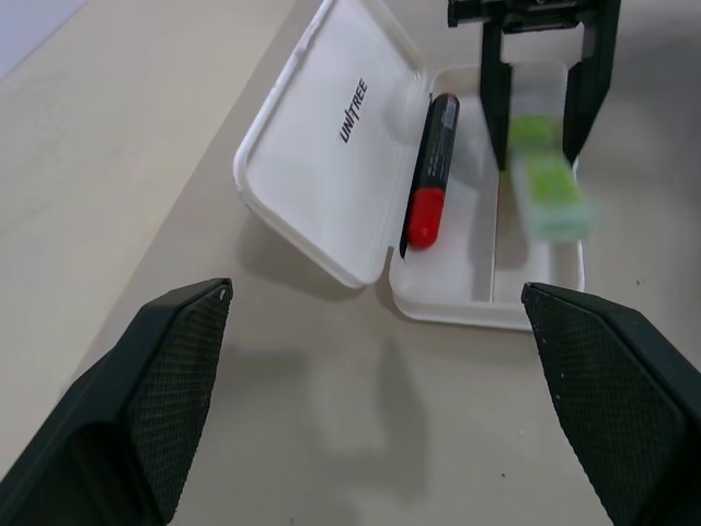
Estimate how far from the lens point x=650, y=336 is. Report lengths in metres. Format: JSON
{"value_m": 0.069}
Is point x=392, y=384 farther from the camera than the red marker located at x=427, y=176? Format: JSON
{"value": false}
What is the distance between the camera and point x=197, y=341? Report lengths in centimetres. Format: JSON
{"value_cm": 7.9}
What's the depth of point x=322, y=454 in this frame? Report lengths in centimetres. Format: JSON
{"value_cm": 18.5}
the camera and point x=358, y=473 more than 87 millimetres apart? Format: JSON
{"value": true}
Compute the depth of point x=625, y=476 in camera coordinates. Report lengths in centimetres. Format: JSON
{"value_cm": 6.6}
